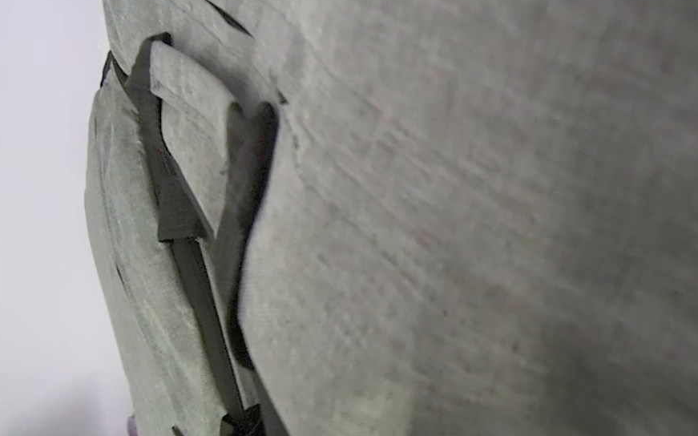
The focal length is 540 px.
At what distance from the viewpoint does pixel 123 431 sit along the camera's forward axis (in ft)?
2.576

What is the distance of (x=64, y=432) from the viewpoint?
2.466ft

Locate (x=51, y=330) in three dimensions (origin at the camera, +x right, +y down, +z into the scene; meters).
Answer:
(-0.315, 0.121, 0.697)

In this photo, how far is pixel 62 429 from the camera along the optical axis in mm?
748

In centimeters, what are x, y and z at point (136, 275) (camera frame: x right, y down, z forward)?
(-13.2, 3.7, 40.2)

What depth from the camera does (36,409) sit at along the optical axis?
0.726 m

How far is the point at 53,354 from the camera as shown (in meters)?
0.710

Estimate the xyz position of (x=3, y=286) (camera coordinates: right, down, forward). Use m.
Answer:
(-0.337, 0.069, 0.656)

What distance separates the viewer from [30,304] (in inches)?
26.58

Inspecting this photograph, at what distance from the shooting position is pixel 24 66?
58.8 cm

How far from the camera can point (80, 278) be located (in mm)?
687

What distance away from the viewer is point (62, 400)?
735 mm
